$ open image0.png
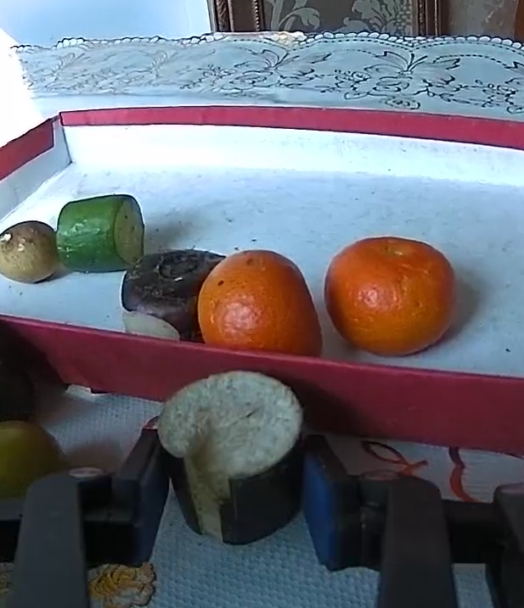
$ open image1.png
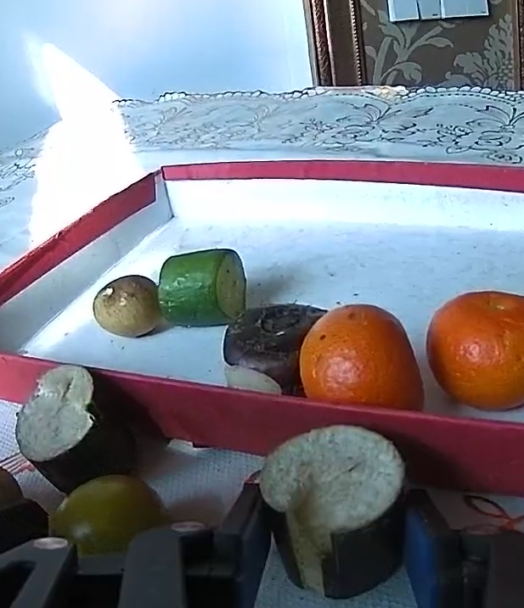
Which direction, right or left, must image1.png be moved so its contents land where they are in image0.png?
left
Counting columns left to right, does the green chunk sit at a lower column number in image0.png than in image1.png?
yes
